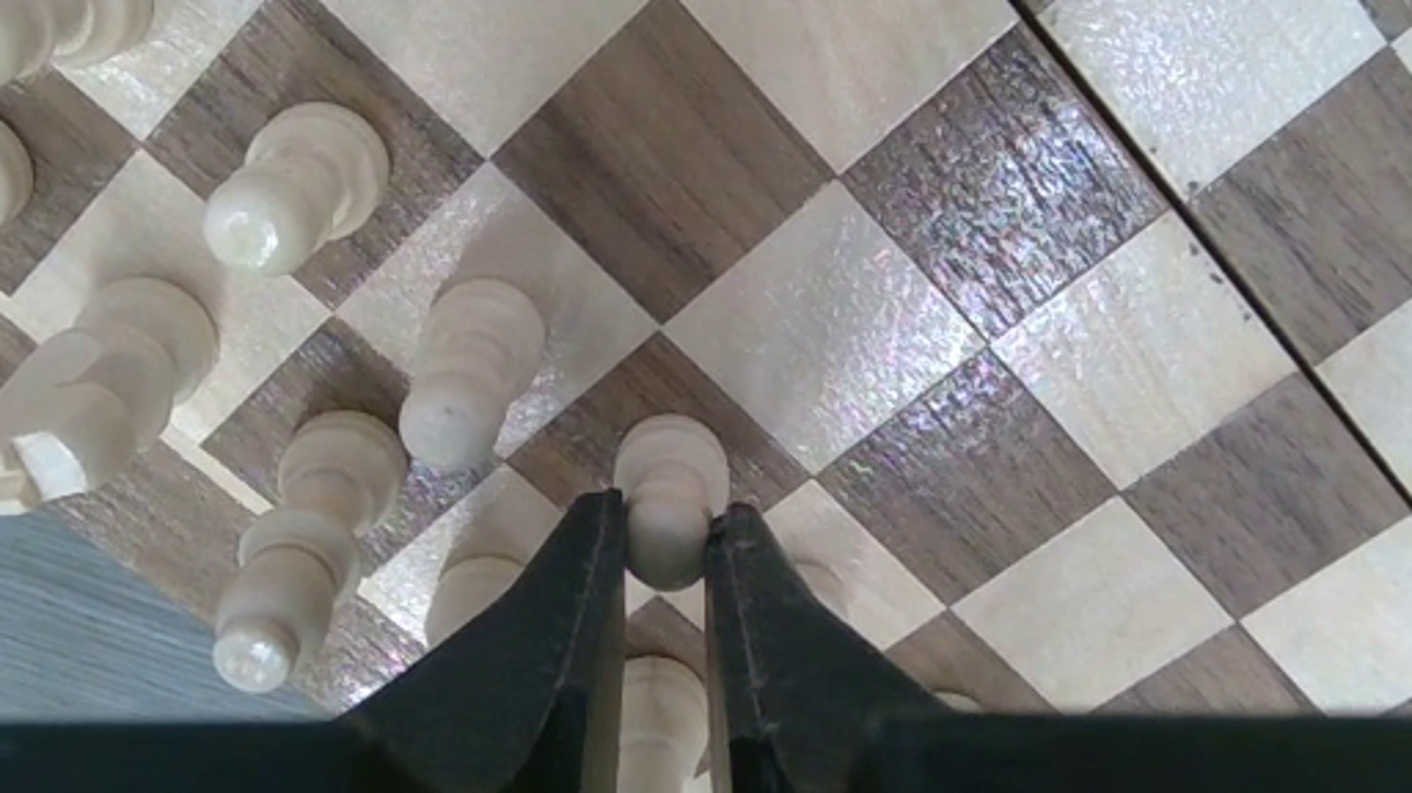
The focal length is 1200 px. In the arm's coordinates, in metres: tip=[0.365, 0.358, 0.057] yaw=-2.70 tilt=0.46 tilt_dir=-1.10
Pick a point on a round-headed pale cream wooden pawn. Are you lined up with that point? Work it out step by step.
Round-headed pale cream wooden pawn: pixel (23, 12)
Where the gripper would land: (664, 457)
Gap right in the image ≈ -0.063 m
Gap up in the image ≈ 0.062 m
Image right, in the arm's axes = (cos(yaw), sin(yaw)) = (cos(-2.70), sin(-2.70)) = (-0.904, -0.427)
Image up, in the arm's axes = (-sin(yaw), cos(yaw)) = (0.427, -0.904)
Move = gap right · image right + gap up · image up = -0.063 · (-0.904, -0.427) + 0.062 · (0.427, -0.904) = (0.083, -0.029) m
Target = tip + move = (0.365, 0.358) + (0.083, -0.029) = (0.448, 0.329) m
Length of the move = √(0.083² + (-0.029)²) = 0.088 m
Lined up (within 0.02 m)? 0.088 ≥ 0.02, so no
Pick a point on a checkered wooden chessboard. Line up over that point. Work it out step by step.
Checkered wooden chessboard: pixel (1303, 392)
Where the gripper would land: (664, 457)
Gap right in the image ≈ 0.085 m
Gap up in the image ≈ 0.011 m
Image right, in the arm's axes = (cos(yaw), sin(yaw)) = (cos(-2.70), sin(-2.70)) = (-0.904, -0.427)
Image up, in the arm's axes = (-sin(yaw), cos(yaw)) = (0.427, -0.904)
Move = gap right · image right + gap up · image up = 0.085 · (-0.904, -0.427) + 0.011 · (0.427, -0.904) = (-0.072, -0.046) m
Target = tip + move = (0.365, 0.358) + (-0.072, -0.046) = (0.293, 0.312) m
Length of the move = √((-0.072)² + (-0.046)²) = 0.085 m
Lined up before moving (within 0.02 m)? 0.085 ≥ 0.02, so no
